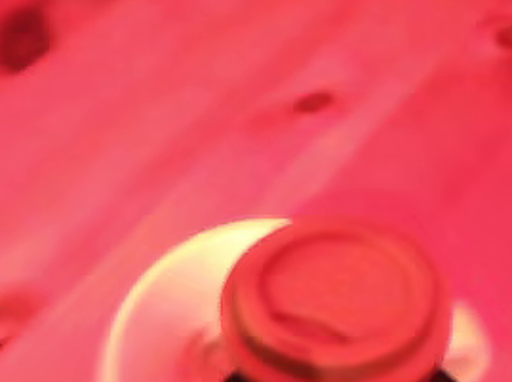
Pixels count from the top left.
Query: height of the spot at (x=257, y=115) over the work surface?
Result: Relative to the work surface, the height of the spot at (x=257, y=115) is 0.000 m.
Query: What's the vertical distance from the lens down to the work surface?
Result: The camera is 0.286 m above the work surface.
